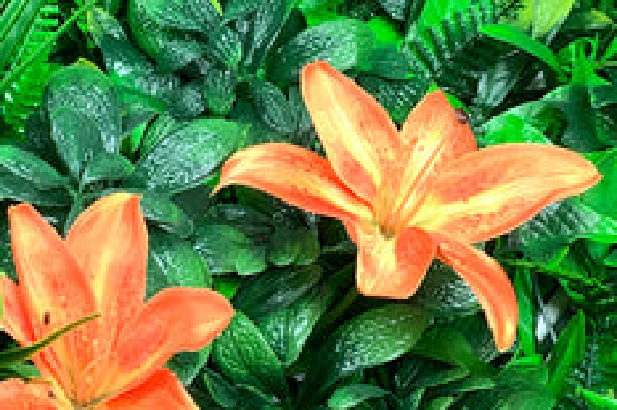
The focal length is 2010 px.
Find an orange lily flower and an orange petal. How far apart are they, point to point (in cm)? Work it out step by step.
Orange lily flower: at (411, 189), depth ≈ 82.4 cm
Orange petal: at (501, 189), depth ≈ 81.9 cm
Offset in the image plane ≈ 3.6 cm
Depth offset = 82.4 - 81.9 = 0.5 cm
Distance = sqrt(offset in the image plane^2 + depth offset^2) = sqrt(3.6^2 + 0.5^2) = 3.6 cm
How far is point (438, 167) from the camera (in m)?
0.823
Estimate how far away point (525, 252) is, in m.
0.892
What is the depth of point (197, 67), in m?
0.906
